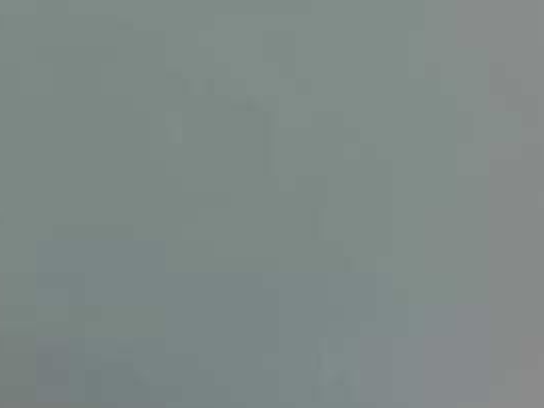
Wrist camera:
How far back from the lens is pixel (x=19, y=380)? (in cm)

37.2 cm

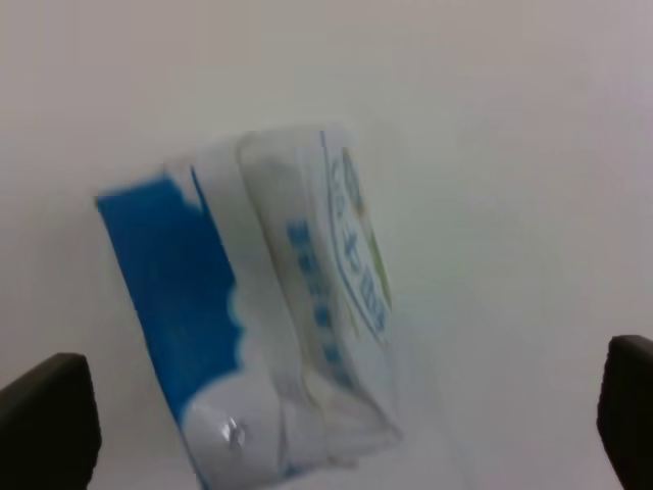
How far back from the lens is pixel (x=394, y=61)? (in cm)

19.9 cm

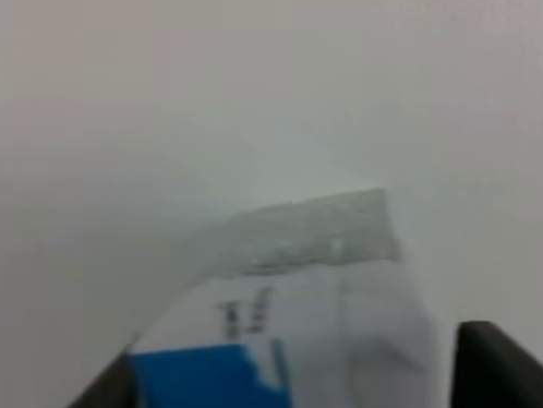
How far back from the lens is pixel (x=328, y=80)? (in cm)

17.5 cm

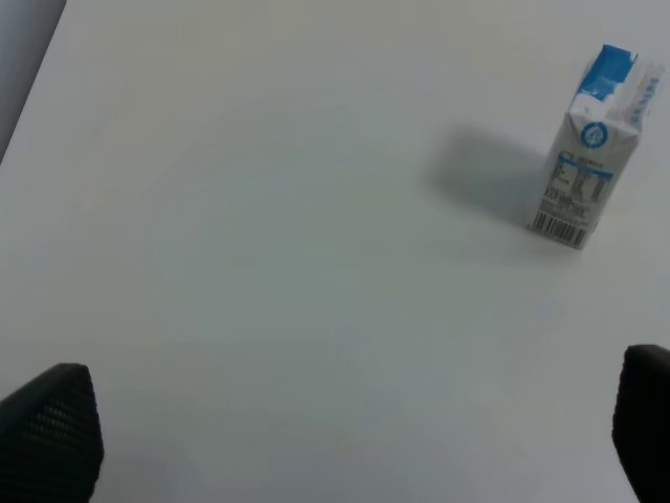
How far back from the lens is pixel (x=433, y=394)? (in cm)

36.9 cm

